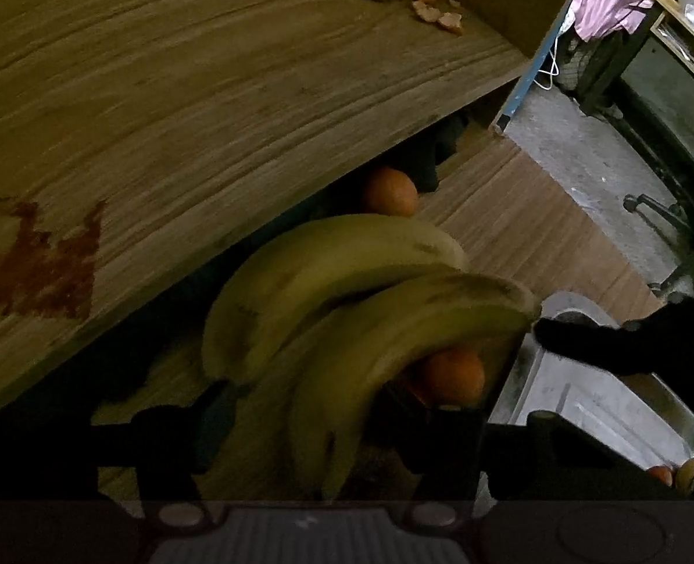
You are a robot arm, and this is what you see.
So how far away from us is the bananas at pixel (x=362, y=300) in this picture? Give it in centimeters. 18.6 cm
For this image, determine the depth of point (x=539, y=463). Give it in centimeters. 7.5 cm
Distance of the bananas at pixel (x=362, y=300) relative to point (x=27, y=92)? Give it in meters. 0.168 m
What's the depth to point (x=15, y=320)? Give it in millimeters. 100 mm
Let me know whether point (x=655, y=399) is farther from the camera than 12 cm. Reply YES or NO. YES
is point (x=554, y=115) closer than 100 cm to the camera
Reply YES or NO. NO
